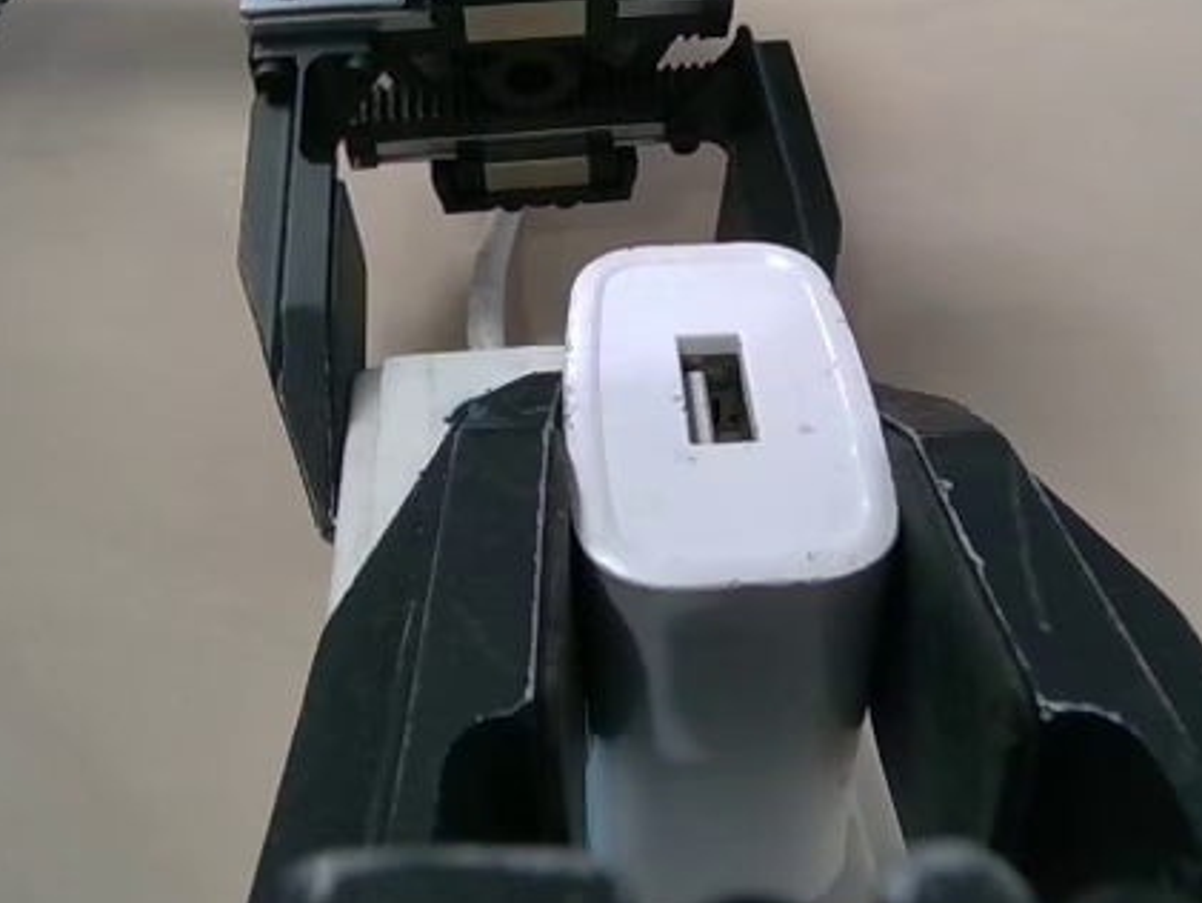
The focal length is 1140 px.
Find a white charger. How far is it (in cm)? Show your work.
Location: (732, 492)
Edge pixels: (592, 586), (879, 569)
Size in pixels = sqrt((879 - 592)^2 + (586 - 569)^2) = 288 px
Physical size ≈ 1.8 cm
Depth = focal length * physical size / size in pixels = 1140 * 1.8 / 288 = 7.1 cm
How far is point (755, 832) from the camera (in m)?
0.09
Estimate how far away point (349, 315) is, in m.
0.15
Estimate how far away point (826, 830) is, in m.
0.09
